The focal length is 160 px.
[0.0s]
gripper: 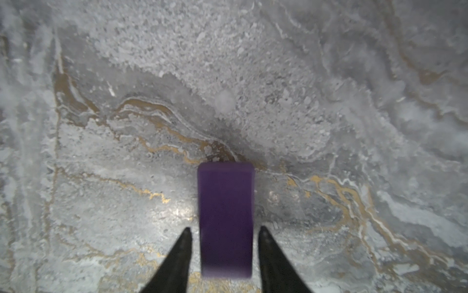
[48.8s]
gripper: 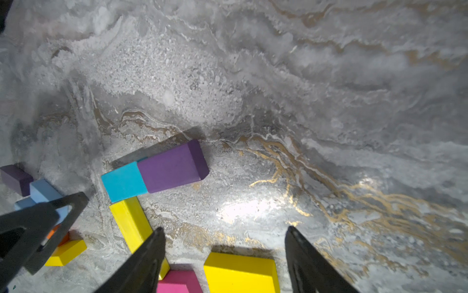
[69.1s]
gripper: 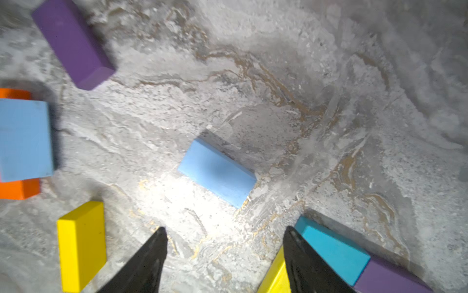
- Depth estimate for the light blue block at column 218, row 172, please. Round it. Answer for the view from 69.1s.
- 13 centimeters
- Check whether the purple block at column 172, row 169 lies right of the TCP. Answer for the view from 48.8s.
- no
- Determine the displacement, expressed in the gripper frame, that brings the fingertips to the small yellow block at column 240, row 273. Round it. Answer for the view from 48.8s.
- right by 1 centimeter; down by 6 centimeters; forward by 1 centimeter
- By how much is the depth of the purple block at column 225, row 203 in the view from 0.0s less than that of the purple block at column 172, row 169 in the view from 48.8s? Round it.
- 5 centimeters
